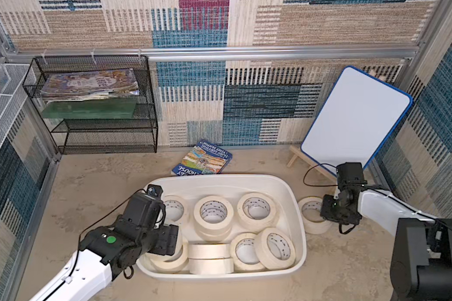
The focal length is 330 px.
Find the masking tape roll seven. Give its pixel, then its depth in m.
(207, 250), 0.882 m
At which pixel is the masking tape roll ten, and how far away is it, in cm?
(274, 249), 95.9 cm
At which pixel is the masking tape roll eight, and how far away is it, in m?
(196, 265), 0.852 m
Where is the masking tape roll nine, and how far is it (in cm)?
(244, 257), 94.3 cm
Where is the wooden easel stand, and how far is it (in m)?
(296, 152), 1.123 m
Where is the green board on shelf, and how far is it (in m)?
(124, 108), 1.029 m
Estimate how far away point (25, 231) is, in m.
1.073
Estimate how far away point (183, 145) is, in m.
1.271
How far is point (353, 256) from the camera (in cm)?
96.0
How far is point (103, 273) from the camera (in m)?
0.512
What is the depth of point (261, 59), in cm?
101.9
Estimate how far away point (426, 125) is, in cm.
97.5
